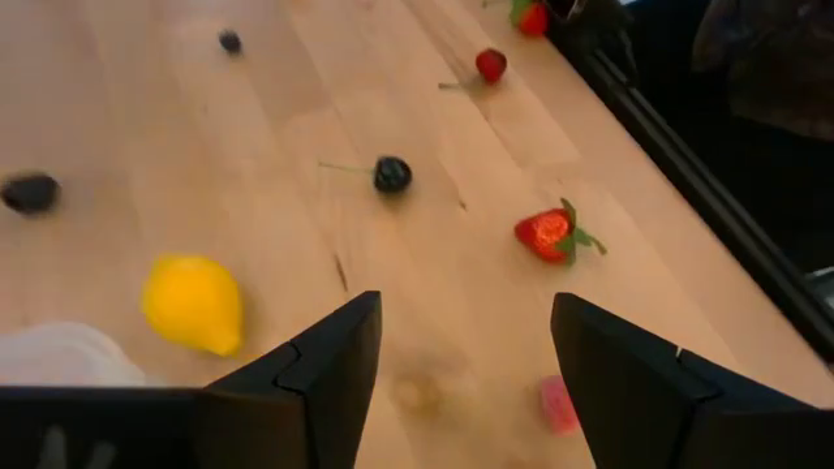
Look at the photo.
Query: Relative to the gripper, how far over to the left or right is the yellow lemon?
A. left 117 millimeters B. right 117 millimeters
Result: A. left 117 millimeters
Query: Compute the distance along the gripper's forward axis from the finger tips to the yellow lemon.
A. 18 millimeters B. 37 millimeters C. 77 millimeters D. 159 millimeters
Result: C. 77 millimeters
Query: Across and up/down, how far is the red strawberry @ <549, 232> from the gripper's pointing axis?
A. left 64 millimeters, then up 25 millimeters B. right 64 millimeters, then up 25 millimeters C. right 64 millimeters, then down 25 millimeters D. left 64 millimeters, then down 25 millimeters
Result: C. right 64 millimeters, then down 25 millimeters
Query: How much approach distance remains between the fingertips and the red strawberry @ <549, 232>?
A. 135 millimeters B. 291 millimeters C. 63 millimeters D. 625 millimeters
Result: A. 135 millimeters
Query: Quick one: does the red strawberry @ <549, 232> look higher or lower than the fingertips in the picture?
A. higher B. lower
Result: A. higher
